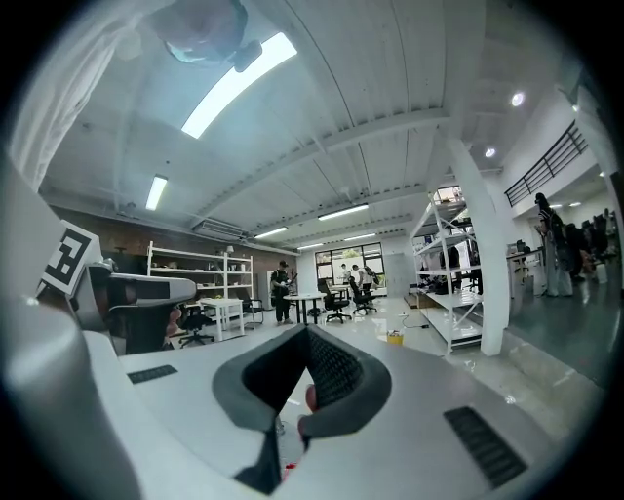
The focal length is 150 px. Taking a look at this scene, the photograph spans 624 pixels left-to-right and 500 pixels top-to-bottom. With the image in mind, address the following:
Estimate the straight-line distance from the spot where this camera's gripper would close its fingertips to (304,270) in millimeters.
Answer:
5156

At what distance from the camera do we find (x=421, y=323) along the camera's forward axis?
91.30 inches

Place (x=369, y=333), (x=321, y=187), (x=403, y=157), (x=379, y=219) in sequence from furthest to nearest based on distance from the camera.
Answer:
(x=379, y=219) > (x=321, y=187) > (x=369, y=333) > (x=403, y=157)

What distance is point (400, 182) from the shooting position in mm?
2668

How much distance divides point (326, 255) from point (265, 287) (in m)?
2.42

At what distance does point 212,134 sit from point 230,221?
9.017 feet

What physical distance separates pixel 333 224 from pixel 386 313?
9.901 ft

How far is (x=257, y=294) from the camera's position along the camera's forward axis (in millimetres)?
5066

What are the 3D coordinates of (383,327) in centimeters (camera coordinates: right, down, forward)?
(142.9, 144.9, 253.6)

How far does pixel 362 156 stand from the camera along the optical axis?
6.614 feet

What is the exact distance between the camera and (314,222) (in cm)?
432.7

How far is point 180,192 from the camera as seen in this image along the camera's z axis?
2.21 meters

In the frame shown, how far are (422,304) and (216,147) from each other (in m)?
4.75

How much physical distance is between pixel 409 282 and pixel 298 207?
14.877 ft

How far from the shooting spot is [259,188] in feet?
8.65

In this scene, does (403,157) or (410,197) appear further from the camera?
(410,197)

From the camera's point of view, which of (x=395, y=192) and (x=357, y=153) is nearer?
(x=357, y=153)

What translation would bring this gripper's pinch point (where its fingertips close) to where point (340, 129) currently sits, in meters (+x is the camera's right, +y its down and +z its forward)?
(0.390, -1.618, 1.418)

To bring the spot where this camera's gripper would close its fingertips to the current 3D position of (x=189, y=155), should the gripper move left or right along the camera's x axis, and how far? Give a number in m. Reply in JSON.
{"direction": "left", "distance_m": 1.703}

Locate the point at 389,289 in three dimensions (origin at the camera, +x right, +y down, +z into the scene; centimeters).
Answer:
(281.7, 128.9, 482.0)

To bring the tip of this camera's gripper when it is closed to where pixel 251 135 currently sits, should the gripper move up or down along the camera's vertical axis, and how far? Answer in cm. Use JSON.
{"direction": "up", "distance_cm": 152.7}

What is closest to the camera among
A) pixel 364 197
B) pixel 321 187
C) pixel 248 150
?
pixel 248 150

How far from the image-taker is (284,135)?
156.4 cm

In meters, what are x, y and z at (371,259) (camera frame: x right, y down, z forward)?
(2.048, 0.198, 4.700)

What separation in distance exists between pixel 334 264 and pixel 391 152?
3.69m

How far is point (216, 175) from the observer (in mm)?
2054

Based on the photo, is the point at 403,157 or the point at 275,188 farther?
the point at 275,188
